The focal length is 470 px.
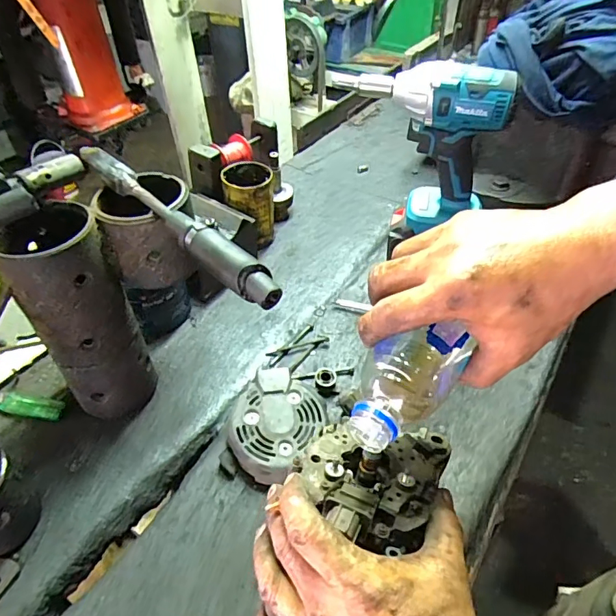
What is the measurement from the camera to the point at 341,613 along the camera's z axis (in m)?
0.262

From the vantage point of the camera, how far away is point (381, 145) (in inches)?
40.37

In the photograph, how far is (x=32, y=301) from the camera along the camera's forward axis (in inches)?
15.96

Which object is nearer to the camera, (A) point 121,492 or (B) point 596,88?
(A) point 121,492

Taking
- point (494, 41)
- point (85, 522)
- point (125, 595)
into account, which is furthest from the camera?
point (494, 41)

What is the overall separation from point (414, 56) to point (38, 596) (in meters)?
1.187

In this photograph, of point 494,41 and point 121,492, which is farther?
point 494,41

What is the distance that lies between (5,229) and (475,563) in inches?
21.48

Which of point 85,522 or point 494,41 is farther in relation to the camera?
point 494,41

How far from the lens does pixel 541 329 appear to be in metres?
0.279

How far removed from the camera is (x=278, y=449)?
1.581 ft

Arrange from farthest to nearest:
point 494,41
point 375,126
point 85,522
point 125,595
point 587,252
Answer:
point 375,126 → point 494,41 → point 85,522 → point 125,595 → point 587,252

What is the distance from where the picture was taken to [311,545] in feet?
0.893

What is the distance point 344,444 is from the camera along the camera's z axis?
36.2 cm

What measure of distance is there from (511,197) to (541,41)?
0.230m

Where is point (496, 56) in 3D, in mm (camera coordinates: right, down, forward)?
(269, -361, 673)

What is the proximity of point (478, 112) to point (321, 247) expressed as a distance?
1.065ft

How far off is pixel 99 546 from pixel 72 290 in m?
0.250

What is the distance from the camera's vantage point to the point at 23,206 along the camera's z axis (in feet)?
1.422

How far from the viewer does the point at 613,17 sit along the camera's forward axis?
0.595m

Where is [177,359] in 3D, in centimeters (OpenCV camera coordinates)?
(-16.5, 6.5, 59.5)

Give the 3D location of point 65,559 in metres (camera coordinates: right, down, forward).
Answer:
(-0.224, 0.233, 0.435)

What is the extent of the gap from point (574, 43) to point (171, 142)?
92.0 cm
